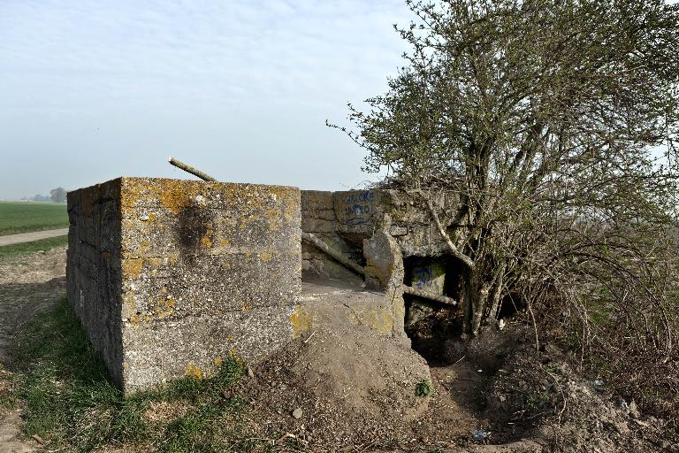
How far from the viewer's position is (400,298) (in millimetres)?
6488

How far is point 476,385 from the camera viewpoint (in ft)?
18.6

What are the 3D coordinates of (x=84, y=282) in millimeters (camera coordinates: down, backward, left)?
(673, -5797, 3059)

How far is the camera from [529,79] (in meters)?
5.94

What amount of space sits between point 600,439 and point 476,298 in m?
2.59

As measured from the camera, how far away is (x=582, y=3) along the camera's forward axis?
6188 millimetres

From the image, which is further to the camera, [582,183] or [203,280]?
[582,183]

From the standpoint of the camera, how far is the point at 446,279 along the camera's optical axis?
27.7 ft

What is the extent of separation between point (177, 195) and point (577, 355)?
15.4 ft

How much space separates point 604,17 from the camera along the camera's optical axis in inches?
245

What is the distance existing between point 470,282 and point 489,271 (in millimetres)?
303

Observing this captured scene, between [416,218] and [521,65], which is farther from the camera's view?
[416,218]

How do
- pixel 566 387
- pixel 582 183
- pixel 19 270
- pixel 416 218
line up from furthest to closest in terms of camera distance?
1. pixel 19 270
2. pixel 416 218
3. pixel 582 183
4. pixel 566 387

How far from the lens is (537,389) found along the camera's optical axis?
16.7 feet

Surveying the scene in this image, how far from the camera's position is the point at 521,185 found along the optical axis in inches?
234

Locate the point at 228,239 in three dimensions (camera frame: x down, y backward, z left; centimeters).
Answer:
(12, -445, 102)

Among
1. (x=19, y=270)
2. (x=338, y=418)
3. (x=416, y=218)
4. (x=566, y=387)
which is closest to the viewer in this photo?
(x=338, y=418)

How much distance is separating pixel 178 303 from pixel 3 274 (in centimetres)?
911

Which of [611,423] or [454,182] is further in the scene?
[454,182]

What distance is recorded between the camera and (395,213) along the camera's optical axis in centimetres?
725

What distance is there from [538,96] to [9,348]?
7196 millimetres

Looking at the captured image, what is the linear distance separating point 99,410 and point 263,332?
151cm

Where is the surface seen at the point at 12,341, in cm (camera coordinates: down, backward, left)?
(144, -603, 408)
